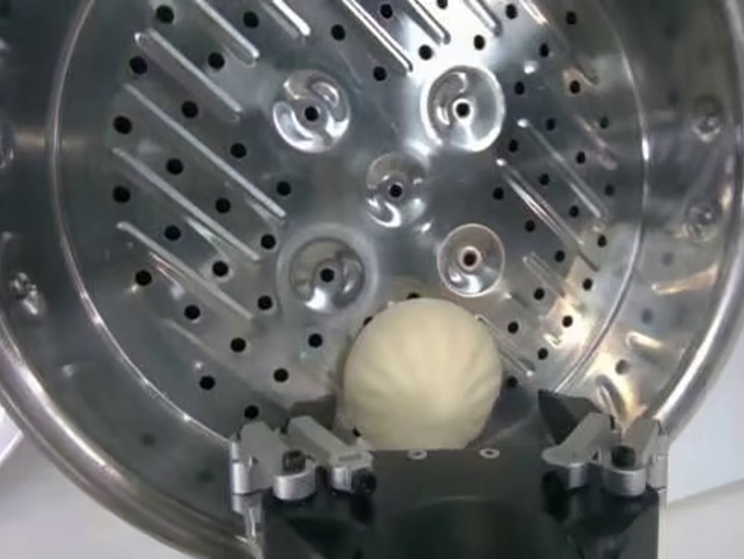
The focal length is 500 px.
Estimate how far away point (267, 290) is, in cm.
23.0
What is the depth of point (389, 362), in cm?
23.9
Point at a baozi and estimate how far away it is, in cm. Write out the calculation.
Position in the image: (422, 372)
Edge pixels: (342, 373), (501, 373)
Size in pixels = 501 - 342 = 159 px
Actual size ≈ 7.9 cm
Depth = focal length · actual size / size in pixels = 500 · 7.9 / 159 = 24.8 cm
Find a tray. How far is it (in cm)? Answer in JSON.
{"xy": [386, 183], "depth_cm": 23.5}
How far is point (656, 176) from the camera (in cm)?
26.8
